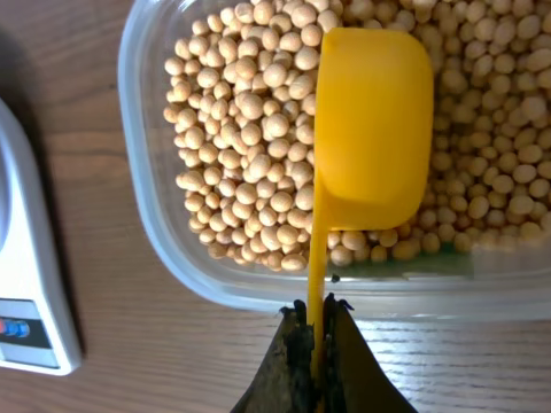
What's the distance from my viewpoint to the bright yellow plastic scoop at 372,126? Tell me briefly. Answer: It's 9.6 centimeters away.
Give me the depth of pixel 417,241. Tell me briefly. Answer: Close to 11.9 centimeters.
how much further back is pixel 432,340 compared to pixel 483,166
Tell me briefly. Answer: 6.1 centimeters behind.
Pixel 541,68 or pixel 154,271: which one is farther away from the camera? Tell me briefly. Answer: Pixel 154,271.
Is the distance from the camera to pixel 454,47 smaller than the distance from the camera to pixel 113,187? Answer: Yes
Please determine how far apart pixel 541,68 and the bright yellow plastic scoop at 372,126 are. Tell me briefly. Answer: Roughly 5.6 centimeters in a straight line.
